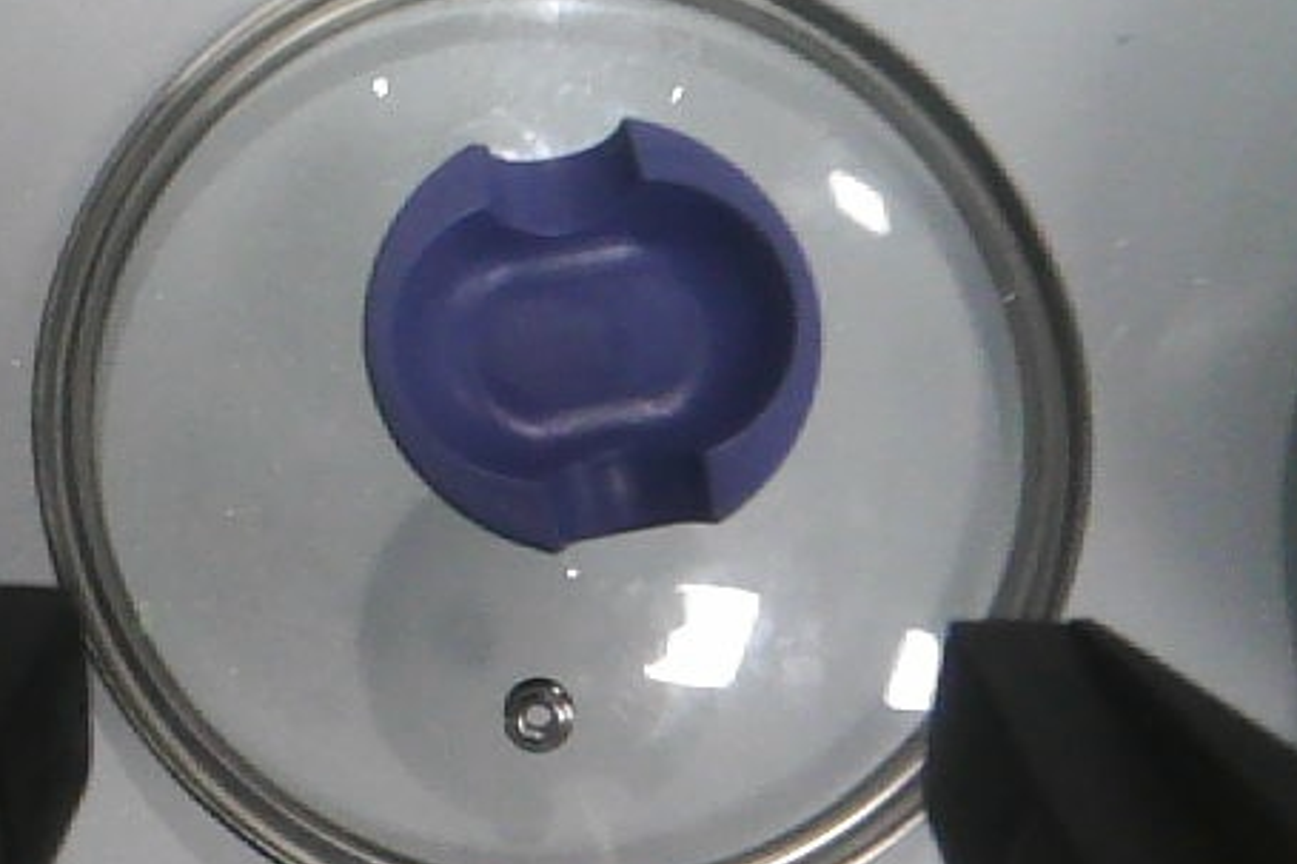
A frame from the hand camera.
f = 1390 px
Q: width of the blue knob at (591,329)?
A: I'd put it at 60 millimeters.
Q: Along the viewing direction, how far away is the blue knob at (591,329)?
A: Looks like 193 millimeters.
